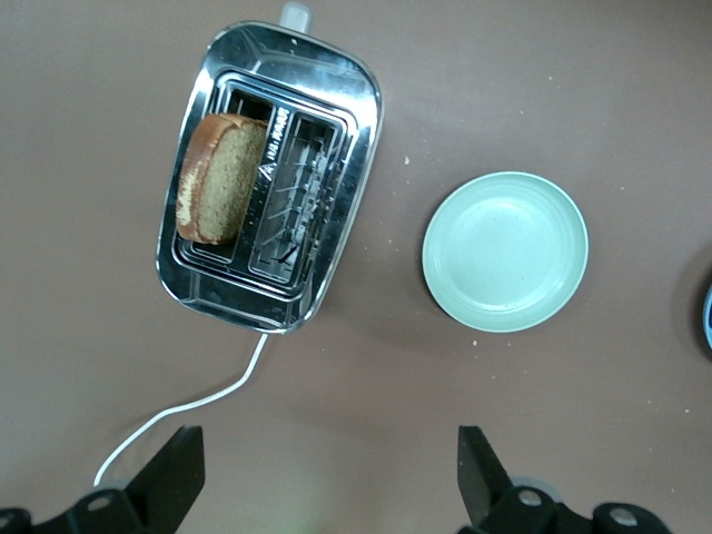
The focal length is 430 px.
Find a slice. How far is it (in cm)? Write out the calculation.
Pixel: (219, 179)
Edges: (198, 243), (234, 115)
Size in the image = √((234 − 198)² + (243 − 115)²) = 133 px
Actual size ≈ 10.3 cm
Distance = focal length × actual size / size in the image = 430 × 10.3 / 133 = 33.3 cm
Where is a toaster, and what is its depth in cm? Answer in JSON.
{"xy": [334, 167], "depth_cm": 34.7}
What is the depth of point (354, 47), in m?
0.491
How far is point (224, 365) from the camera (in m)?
0.593
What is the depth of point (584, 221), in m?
0.530
